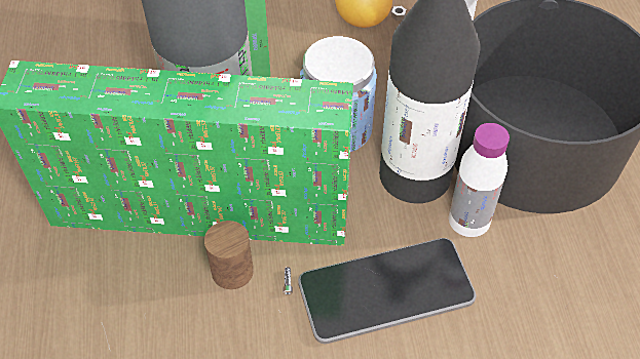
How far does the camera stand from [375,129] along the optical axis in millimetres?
868

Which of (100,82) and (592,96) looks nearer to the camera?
(100,82)

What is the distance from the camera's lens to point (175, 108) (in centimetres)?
65.3

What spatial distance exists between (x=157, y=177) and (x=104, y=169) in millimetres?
47

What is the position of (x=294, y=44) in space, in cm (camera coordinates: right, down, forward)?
(-3.0, -16.0, 94.7)

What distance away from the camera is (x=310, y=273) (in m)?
0.750

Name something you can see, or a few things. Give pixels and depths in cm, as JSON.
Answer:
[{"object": "phone", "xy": [385, 290], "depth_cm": 73.8}, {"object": "box", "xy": [181, 150], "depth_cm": 67.7}, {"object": "pot", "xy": [560, 94], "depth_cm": 89.4}, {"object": "bottle", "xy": [480, 181], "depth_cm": 71.1}]

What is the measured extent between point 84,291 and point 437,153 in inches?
13.99

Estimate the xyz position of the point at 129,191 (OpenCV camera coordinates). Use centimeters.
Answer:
(-17.4, 1.1, 73.2)

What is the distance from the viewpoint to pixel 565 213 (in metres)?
0.800

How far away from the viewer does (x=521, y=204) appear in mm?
795

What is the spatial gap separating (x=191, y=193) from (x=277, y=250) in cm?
10.6

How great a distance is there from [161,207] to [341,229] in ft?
0.558

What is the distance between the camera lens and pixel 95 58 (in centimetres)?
93.3

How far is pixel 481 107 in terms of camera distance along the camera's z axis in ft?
2.406

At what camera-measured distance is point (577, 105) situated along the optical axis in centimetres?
88.4
